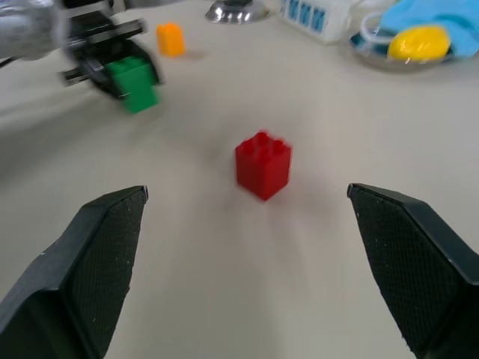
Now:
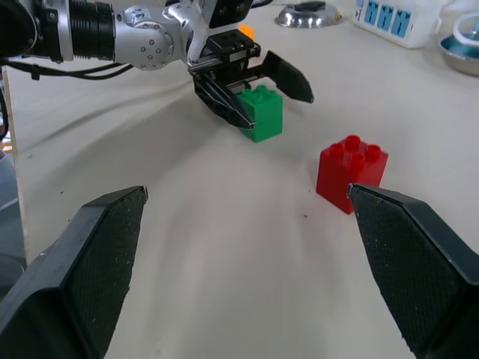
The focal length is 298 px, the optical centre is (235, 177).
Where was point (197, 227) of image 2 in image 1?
hidden
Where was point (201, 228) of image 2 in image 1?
hidden
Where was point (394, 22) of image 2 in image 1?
[313, 19]
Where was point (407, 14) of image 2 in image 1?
[322, 11]
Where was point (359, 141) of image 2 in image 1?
[267, 137]
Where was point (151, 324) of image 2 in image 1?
hidden
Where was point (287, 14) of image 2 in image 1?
[218, 9]
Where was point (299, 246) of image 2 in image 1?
[220, 235]
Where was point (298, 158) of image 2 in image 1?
[222, 153]
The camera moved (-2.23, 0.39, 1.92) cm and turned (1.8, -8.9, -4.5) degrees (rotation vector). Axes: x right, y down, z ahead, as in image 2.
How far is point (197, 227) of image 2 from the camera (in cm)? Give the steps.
Same point in image 1: hidden, so can't triangulate
Depth: about 20.9 cm
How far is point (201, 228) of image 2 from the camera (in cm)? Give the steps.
Same point in image 1: hidden, so can't triangulate
Depth: about 20.8 cm
